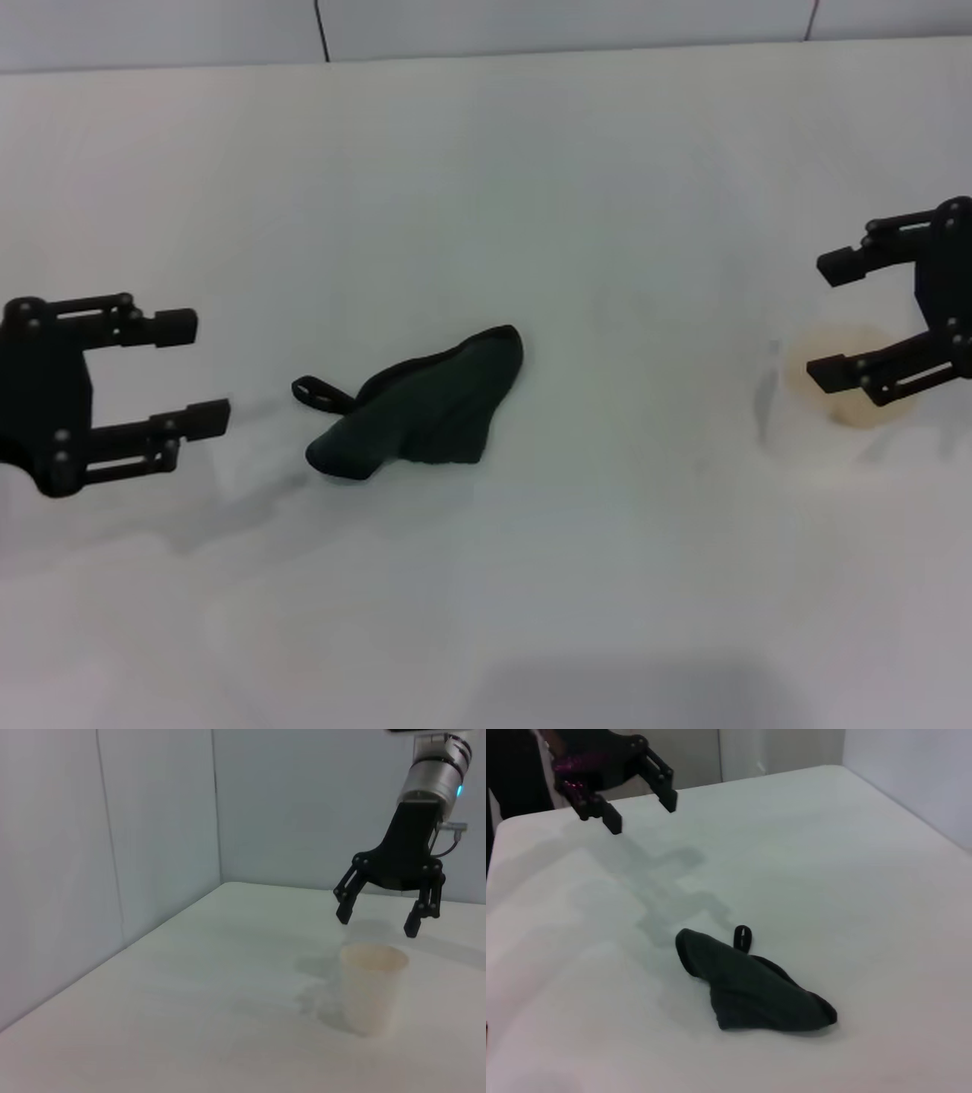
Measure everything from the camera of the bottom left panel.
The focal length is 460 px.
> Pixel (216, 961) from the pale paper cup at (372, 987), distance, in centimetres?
Straight line: 25.0 centimetres.
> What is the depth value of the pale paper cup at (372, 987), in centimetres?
Roughly 46.0 centimetres from the viewpoint.
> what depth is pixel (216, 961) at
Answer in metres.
Roughly 0.649 metres from the viewpoint.
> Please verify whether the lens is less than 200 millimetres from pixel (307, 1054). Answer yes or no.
No.
